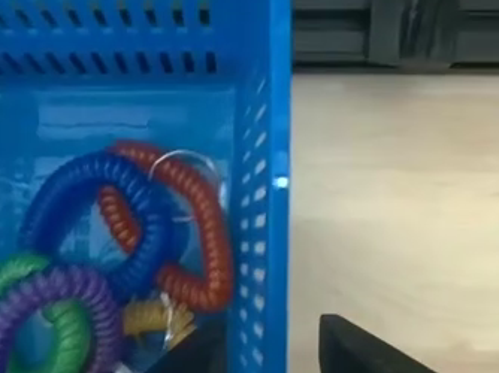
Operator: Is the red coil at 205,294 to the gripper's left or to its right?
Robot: left
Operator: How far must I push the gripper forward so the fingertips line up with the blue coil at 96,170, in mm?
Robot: 58
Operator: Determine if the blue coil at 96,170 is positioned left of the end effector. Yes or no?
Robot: yes
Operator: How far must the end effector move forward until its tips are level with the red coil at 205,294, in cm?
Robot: 4.0
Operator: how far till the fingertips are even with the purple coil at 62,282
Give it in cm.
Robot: 3.8
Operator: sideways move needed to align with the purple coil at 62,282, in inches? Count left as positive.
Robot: 2.5
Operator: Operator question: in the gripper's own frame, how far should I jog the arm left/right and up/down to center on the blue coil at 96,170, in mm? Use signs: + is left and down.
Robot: [54, -26]
